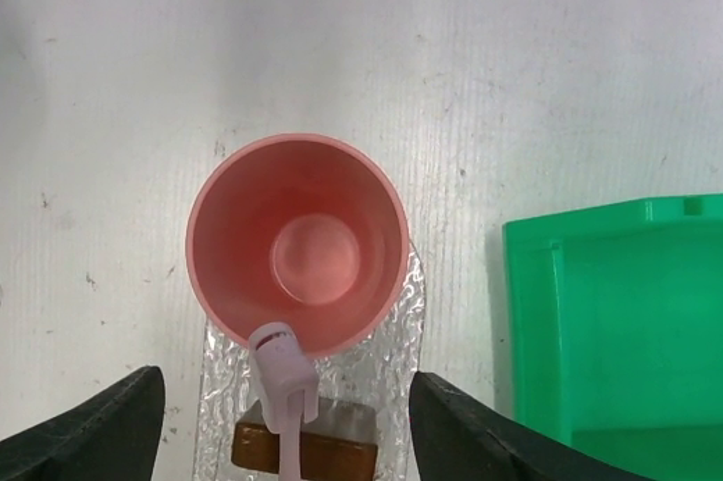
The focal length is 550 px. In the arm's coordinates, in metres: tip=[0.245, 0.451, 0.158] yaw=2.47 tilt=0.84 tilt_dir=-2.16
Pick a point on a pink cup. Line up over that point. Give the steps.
Pink cup: at (299, 234)
Where the gripper would land: (283, 383)
Gap right in the image ≈ -0.008 m (as if seen from straight overhead; perspective puts the point's pixel right of the landing spot)
Gap up in the image ≈ 0.056 m
Image right, in the arm's axes = (cos(yaw), sin(yaw)) = (cos(2.47), sin(2.47)) = (-0.783, 0.622)
Image up, in the arm's axes = (-sin(yaw), cos(yaw)) = (-0.622, -0.783)
Move = gap right * image right + gap up * image up = -0.008 * (-0.783, 0.622) + 0.056 * (-0.622, -0.783) = (-0.029, -0.049) m
New position = tip + move = (0.245, 0.451) + (-0.029, -0.049) = (0.216, 0.402) m
Length of the move = sqrt((-0.029)^2 + (-0.049)^2) = 0.057 m
Lined up to begin with (within 0.02 m)? 0.057 >= 0.02, so no
